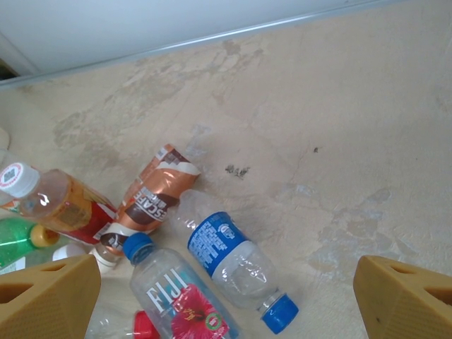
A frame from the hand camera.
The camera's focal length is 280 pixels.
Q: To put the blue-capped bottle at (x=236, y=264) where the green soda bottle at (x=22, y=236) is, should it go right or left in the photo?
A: left
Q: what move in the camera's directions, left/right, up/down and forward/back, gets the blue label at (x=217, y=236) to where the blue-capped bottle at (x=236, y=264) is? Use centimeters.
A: right: 1.7 cm; down: 2.2 cm; back: 1.4 cm
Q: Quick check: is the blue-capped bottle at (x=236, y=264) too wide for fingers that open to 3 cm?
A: yes
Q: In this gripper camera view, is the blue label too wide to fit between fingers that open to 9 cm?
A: no
